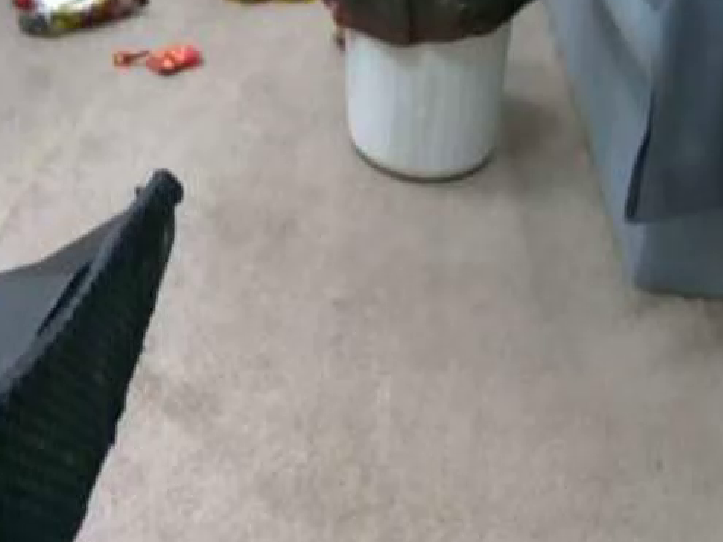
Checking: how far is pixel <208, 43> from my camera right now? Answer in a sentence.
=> The depth is 1158 mm.
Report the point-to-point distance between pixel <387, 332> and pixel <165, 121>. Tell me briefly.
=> roughly 448 mm
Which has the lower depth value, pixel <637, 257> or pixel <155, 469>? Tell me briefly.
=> Looks like pixel <155, 469>.
